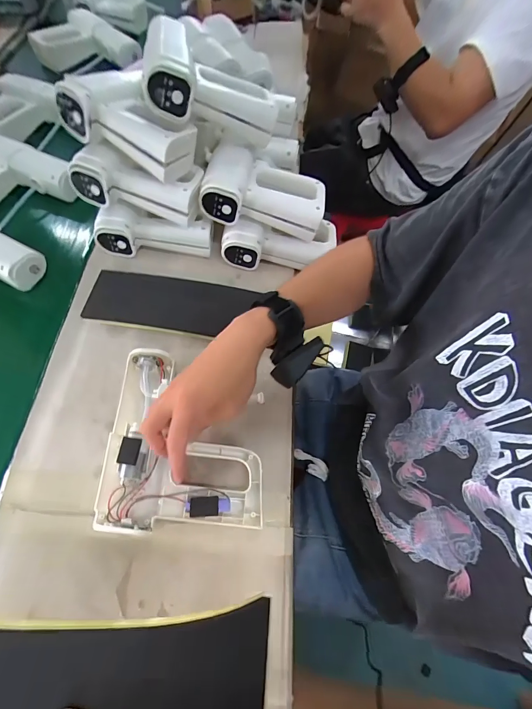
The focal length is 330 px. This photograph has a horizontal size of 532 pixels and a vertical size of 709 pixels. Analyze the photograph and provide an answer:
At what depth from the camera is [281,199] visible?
500 millimetres

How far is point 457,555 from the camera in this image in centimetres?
30.6

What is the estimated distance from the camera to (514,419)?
0.797 ft

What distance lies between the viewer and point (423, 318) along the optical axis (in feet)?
1.23

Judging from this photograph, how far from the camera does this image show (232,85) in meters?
0.50

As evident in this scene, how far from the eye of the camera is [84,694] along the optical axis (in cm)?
18.8

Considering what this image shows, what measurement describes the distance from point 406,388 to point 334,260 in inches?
6.75

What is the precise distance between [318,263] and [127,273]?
12.07 inches

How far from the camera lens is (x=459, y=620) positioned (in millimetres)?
303

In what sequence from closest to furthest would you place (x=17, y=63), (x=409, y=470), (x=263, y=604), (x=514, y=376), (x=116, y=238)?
(x=514, y=376) → (x=263, y=604) → (x=409, y=470) → (x=116, y=238) → (x=17, y=63)

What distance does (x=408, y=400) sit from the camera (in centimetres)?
38.8

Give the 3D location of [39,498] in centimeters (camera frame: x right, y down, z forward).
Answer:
(-26.3, 16.6, 37.7)

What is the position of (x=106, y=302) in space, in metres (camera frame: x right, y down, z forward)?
(-0.242, -0.078, 0.497)

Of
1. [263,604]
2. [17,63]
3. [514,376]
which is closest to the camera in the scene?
[514,376]

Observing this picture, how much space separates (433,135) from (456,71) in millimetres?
107

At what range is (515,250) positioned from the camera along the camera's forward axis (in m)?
0.24

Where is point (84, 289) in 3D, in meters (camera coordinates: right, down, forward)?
(-0.284, -0.100, 0.511)

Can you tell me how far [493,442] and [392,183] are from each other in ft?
2.79

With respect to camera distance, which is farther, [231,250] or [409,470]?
[231,250]

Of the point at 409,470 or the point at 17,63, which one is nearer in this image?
the point at 409,470

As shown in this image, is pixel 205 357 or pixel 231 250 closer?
pixel 205 357

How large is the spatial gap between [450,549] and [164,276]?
0.49 m

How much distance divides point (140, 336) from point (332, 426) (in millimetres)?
331
